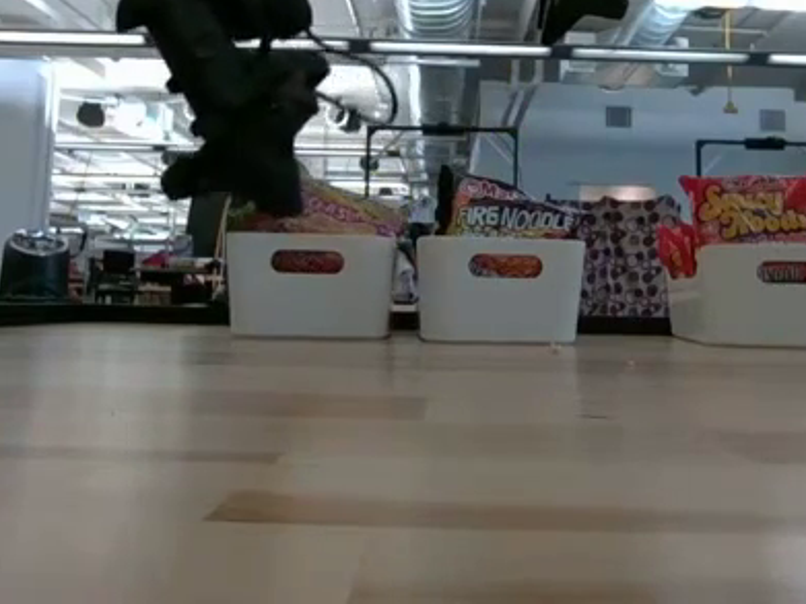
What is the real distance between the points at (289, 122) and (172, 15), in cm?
12.3
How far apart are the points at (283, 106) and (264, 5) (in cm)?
10.6
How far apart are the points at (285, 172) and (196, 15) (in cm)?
14.3
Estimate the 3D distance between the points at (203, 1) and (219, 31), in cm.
3.0
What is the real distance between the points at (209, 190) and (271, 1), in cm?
17.6
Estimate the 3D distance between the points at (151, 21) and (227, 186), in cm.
14.3
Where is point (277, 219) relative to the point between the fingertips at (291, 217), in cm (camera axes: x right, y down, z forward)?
-1.2, 0.2, 0.0
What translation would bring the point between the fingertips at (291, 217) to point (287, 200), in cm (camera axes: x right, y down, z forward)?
0.0, -1.3, -1.4
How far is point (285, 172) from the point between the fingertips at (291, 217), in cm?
3.7
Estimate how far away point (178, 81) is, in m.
0.53
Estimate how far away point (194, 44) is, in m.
0.53
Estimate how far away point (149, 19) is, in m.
0.53
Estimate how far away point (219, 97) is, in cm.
51.4
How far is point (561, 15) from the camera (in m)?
0.51
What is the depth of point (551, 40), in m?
0.62
